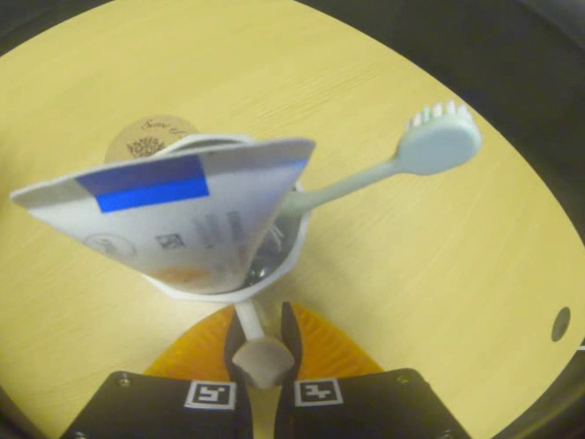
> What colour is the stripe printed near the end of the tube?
The stripe is blue.
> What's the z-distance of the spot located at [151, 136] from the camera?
241 millimetres
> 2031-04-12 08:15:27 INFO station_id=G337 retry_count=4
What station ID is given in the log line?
The station ID is G337.
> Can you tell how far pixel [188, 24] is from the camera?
337 millimetres
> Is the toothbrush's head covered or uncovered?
Uncovered
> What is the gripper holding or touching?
The handle of a white cup
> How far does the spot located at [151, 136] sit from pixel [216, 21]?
278 millimetres
